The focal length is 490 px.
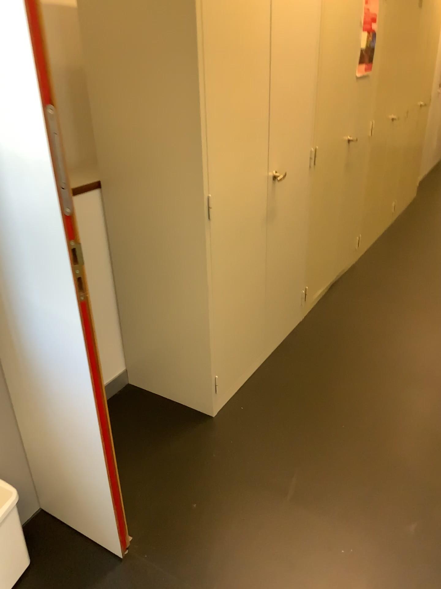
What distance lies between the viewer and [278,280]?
249 cm

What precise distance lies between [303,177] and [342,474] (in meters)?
1.42

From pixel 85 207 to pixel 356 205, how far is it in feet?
6.90

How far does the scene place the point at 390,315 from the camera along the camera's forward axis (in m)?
2.93

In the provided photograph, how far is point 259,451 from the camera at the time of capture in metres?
1.98

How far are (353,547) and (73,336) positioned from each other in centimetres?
113

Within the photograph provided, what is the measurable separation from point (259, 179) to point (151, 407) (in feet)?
3.71

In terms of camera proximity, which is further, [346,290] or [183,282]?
[346,290]

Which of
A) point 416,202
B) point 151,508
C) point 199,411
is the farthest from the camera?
point 416,202

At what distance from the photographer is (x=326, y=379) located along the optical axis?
2.38m

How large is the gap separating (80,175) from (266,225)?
0.86 m

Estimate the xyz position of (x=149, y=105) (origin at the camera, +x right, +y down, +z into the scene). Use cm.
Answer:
(-25, -63, 171)

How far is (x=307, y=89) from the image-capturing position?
2.32 metres

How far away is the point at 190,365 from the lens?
2.12 metres

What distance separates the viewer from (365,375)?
2.40 meters

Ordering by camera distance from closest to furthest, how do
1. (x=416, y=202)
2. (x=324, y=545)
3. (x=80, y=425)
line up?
(x=80, y=425) → (x=324, y=545) → (x=416, y=202)

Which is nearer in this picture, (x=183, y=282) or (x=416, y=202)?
(x=183, y=282)

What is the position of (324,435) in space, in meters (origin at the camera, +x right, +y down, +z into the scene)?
(0.44, 0.61, 2.05)

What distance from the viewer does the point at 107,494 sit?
149 cm

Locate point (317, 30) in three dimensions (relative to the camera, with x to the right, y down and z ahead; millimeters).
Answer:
(453, -1200, 2279)

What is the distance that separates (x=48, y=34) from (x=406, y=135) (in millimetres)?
3435

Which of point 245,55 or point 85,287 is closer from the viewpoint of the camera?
point 85,287

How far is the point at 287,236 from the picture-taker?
97.4 inches
